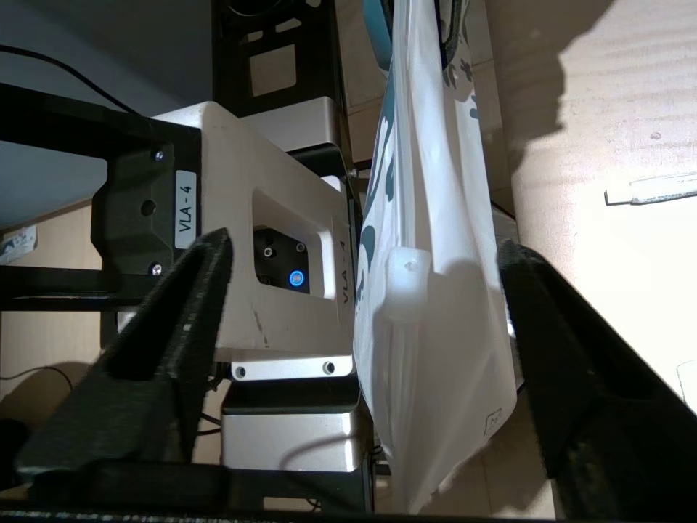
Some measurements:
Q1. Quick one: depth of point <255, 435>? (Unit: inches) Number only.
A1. 17.4

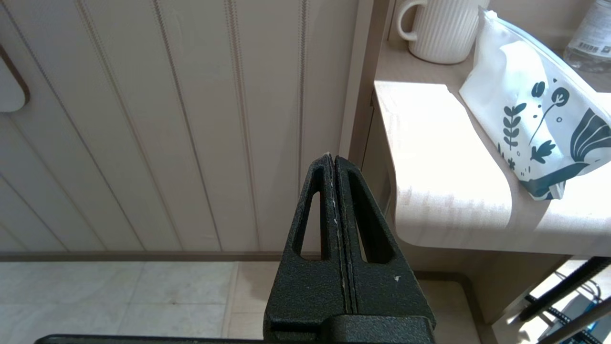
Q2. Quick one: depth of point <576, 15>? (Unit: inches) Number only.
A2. 19.7

